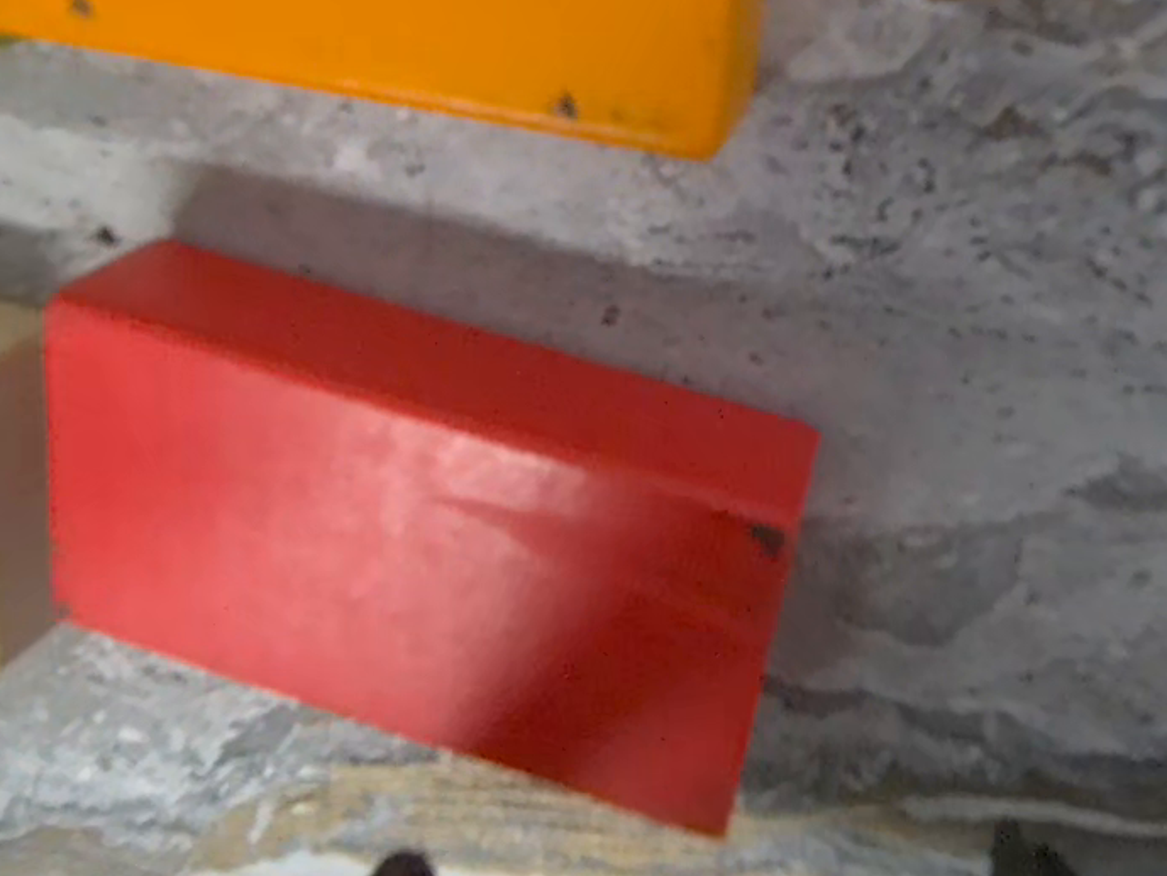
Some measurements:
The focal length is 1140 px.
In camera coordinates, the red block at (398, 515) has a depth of 3.4 in.
